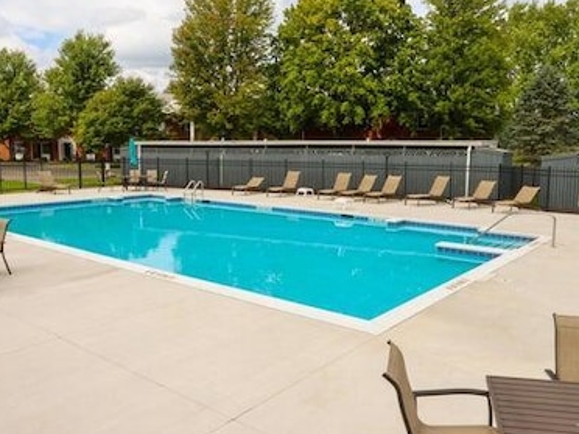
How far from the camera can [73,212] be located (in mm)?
19112

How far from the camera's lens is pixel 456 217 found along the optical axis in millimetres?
15812

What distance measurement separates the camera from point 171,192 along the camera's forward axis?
24381mm

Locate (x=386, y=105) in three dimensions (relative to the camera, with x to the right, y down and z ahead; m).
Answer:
(5.89, -6.78, 30.13)

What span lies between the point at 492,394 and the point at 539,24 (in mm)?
47873

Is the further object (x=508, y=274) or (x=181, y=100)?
(x=181, y=100)

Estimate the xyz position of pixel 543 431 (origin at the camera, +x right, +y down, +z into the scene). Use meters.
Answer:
(1.37, 1.15, 2.74)

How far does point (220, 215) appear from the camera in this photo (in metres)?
18.6

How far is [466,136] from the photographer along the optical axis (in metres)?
31.5

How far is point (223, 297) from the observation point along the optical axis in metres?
7.66

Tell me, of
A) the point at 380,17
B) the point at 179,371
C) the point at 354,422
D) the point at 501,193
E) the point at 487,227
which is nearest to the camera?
the point at 354,422

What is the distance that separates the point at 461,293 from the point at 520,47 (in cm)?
4208

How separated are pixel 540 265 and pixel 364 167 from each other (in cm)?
1230

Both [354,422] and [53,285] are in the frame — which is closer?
[354,422]

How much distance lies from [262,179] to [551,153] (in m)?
18.5

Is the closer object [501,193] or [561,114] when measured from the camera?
[501,193]

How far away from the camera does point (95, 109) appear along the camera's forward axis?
33843mm

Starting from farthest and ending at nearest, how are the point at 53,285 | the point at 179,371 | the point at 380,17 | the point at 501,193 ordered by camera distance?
the point at 380,17
the point at 501,193
the point at 53,285
the point at 179,371

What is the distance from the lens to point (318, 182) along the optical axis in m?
22.6

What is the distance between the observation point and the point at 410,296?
9354mm

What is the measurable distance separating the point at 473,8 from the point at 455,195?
16543 mm

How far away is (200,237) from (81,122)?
2251 cm

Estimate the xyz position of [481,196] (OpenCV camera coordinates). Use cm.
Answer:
(675, -72, 1749)
